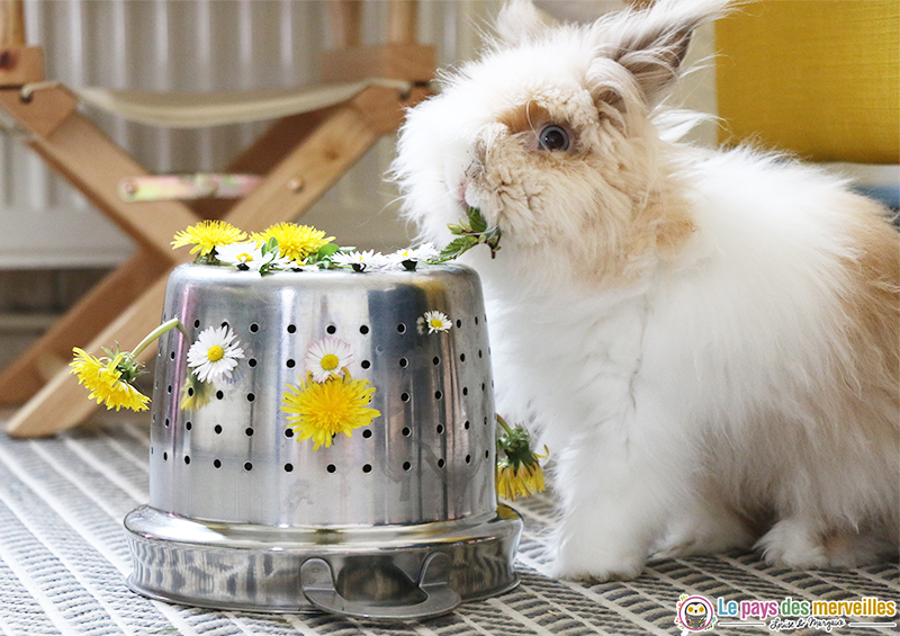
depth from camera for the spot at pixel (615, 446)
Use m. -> About 0.799 m.
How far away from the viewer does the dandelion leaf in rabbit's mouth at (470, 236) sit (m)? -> 0.787 m from the camera.
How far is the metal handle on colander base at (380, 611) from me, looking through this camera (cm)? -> 73.7 cm or so.
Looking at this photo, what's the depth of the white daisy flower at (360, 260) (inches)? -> Its depth is about 30.4 in.
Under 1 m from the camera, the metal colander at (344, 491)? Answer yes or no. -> Yes.
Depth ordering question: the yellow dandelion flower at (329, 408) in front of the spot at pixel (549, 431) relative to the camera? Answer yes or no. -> Yes.
